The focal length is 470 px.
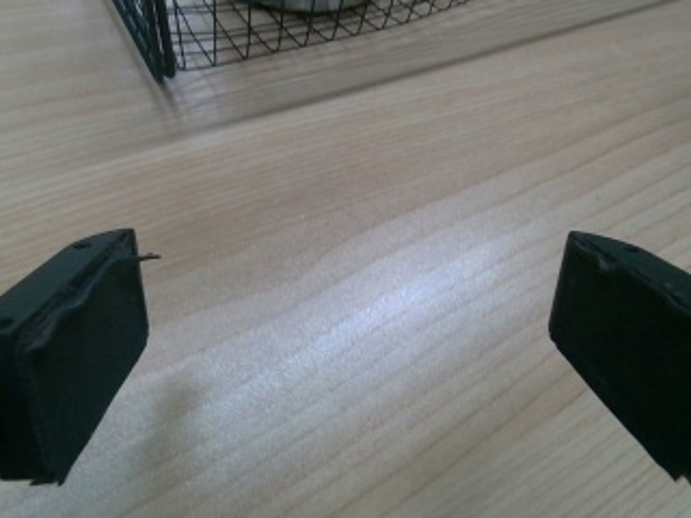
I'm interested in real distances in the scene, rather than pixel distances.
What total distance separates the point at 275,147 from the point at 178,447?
106mm

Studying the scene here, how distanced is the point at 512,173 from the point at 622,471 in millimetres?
105

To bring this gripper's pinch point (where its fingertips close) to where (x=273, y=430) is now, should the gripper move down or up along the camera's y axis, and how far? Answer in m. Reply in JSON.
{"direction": "down", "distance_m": 0.043}

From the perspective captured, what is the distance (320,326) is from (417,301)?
32 mm

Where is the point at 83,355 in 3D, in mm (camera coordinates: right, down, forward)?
(-41, 15, 71)

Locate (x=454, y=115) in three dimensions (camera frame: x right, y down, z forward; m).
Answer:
(0.045, -0.059, 0.195)

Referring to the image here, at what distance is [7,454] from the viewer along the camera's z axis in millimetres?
62

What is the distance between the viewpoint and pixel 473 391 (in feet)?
0.45

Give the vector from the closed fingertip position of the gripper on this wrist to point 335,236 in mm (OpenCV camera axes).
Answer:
(-7, -10, 44)

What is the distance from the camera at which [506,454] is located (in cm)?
12.8

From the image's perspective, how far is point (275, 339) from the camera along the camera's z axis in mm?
134

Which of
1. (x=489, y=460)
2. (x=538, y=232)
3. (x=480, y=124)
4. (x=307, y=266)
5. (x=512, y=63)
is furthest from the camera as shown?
(x=512, y=63)

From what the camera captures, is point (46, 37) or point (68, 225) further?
point (46, 37)

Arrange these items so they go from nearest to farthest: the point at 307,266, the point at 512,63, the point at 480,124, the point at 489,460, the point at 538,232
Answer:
the point at 489,460 → the point at 307,266 → the point at 538,232 → the point at 480,124 → the point at 512,63

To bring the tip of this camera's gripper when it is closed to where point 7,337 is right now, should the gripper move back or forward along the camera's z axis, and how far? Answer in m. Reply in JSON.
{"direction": "back", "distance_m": 0.055}

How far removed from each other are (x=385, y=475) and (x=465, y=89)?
0.16 meters

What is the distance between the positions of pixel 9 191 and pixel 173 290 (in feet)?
0.22

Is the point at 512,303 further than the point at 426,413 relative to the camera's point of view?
Yes

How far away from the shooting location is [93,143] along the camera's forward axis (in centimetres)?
16.0

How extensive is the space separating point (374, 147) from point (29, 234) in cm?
12.1

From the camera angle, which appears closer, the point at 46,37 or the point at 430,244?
the point at 430,244

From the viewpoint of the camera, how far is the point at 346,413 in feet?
0.42

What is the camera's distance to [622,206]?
0.601 feet

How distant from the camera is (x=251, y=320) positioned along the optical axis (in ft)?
0.45

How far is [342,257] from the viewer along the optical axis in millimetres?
152

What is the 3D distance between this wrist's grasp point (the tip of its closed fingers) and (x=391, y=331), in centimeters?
3.7

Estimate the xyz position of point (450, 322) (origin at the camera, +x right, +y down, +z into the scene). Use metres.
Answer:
(0.032, 0.020, 0.146)
